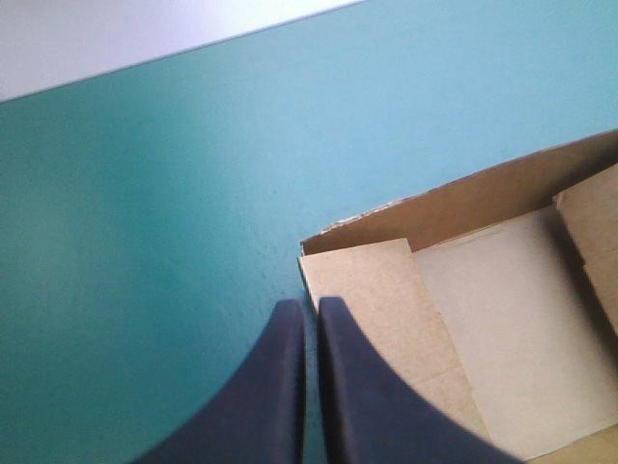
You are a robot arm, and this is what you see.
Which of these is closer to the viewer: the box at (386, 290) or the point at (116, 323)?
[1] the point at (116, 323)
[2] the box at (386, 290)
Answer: 2
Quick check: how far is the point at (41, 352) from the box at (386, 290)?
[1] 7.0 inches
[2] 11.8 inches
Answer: 2
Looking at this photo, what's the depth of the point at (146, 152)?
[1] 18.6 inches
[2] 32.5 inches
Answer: 1
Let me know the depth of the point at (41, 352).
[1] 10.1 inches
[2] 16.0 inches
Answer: 2
